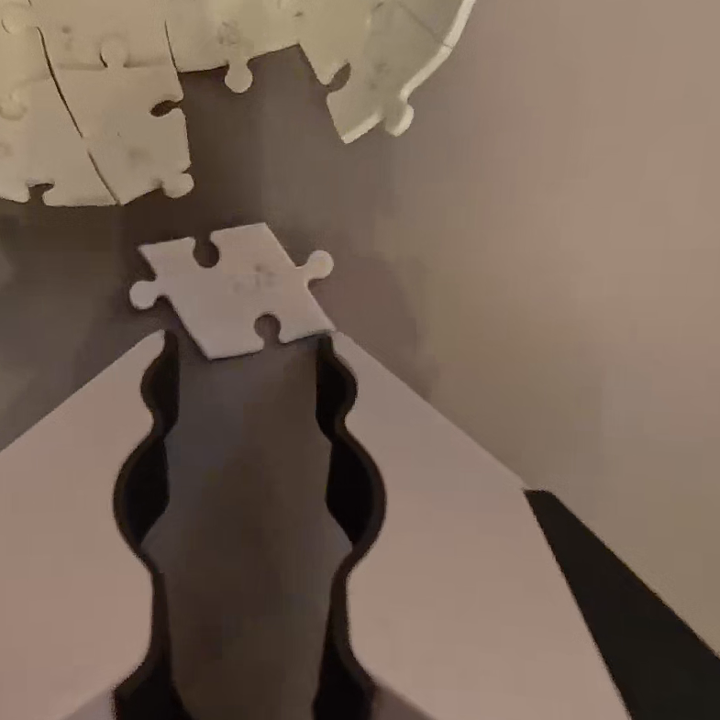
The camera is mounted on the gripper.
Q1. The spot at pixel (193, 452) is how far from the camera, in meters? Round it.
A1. The depth is 0.15m.

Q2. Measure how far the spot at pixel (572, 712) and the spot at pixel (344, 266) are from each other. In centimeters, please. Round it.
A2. 11cm or so.

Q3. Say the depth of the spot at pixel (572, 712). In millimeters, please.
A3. About 69mm from the camera.

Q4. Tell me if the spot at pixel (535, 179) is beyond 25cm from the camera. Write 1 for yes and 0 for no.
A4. 0

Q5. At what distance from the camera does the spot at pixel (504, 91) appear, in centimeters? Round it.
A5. Somewhere near 17cm.

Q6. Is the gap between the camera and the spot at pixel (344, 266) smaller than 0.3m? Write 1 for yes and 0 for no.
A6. 1

